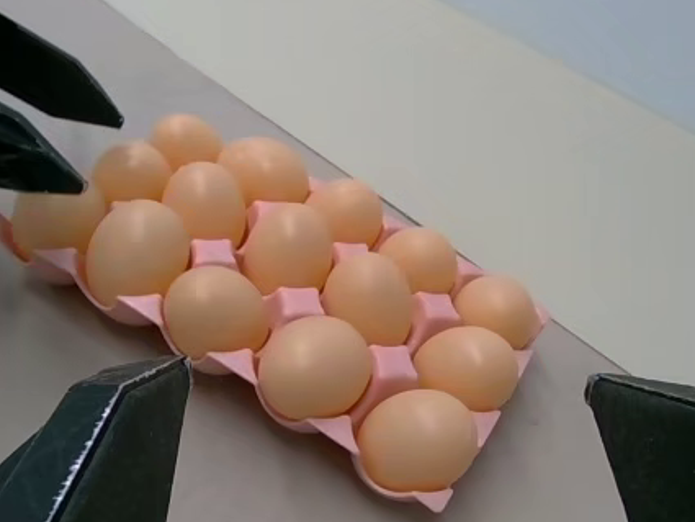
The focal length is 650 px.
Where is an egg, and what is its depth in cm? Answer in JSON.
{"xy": [314, 362], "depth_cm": 23.4}
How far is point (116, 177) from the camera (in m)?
0.30
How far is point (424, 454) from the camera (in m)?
0.23
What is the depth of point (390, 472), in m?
0.23
